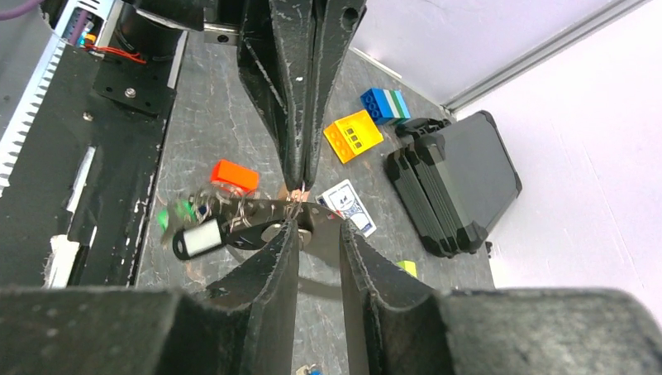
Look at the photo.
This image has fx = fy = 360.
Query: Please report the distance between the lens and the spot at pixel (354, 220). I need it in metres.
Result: I'd estimate 0.533 metres.
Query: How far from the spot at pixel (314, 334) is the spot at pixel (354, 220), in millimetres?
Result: Estimated: 170 millimetres.
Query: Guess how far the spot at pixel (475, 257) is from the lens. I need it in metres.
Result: Approximately 0.763 metres.
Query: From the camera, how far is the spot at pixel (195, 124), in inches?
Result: About 17.3 inches from the camera.
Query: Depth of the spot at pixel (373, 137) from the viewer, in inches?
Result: Looks like 24.5 inches.
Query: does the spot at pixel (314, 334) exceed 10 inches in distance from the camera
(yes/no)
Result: Yes.
